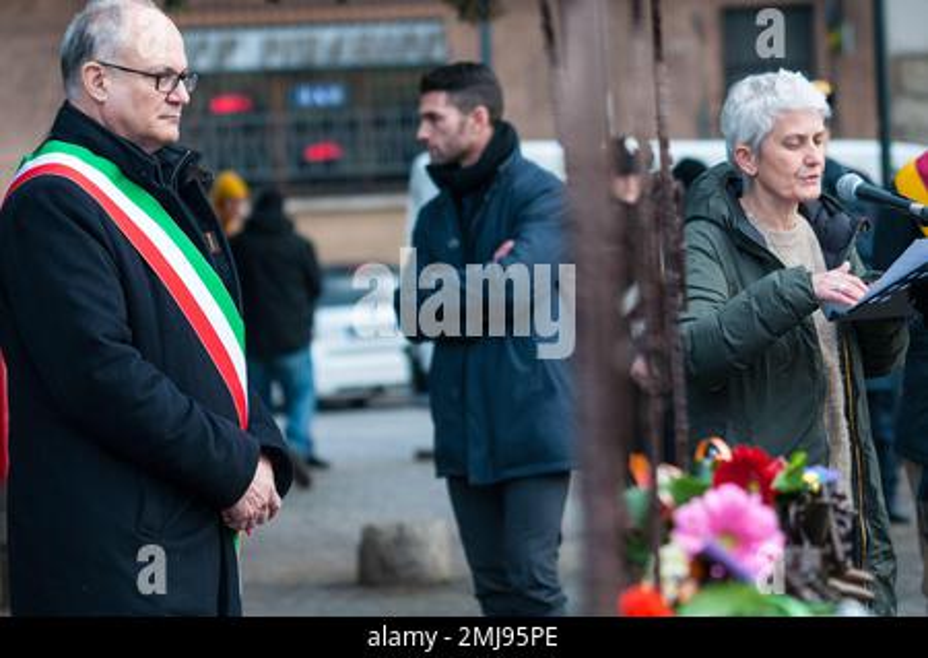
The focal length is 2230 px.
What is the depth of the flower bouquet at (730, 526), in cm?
348.4
